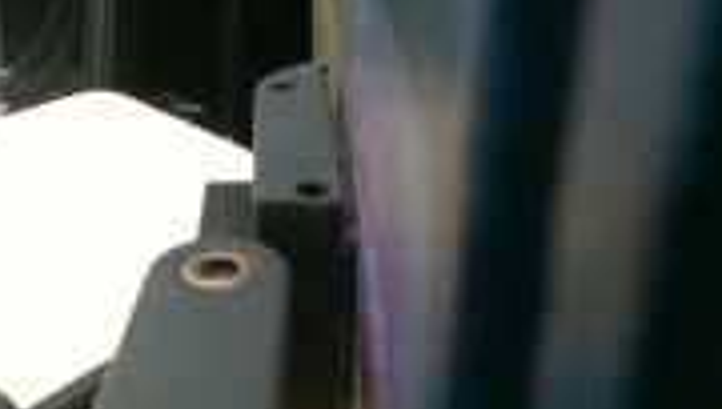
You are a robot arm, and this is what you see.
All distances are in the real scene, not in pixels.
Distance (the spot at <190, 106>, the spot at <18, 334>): 134.8 centimeters
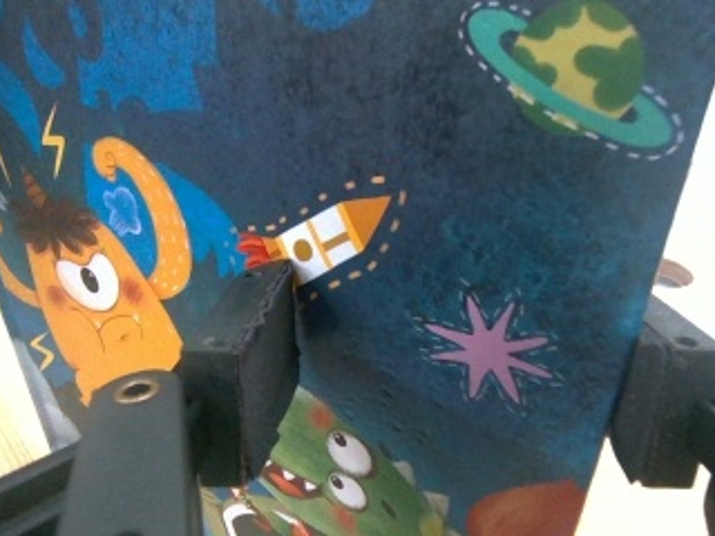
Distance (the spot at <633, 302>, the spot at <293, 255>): 5.8 centimeters
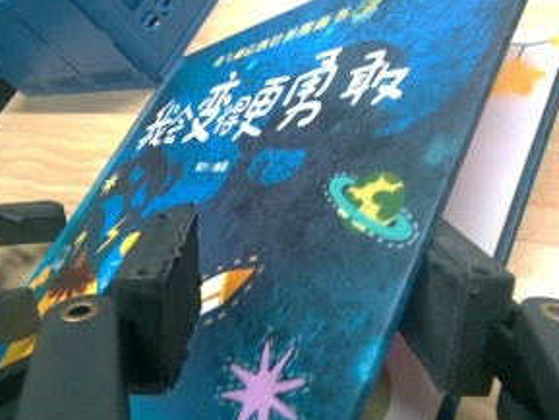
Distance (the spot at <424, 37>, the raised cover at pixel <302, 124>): 4.6 centimeters
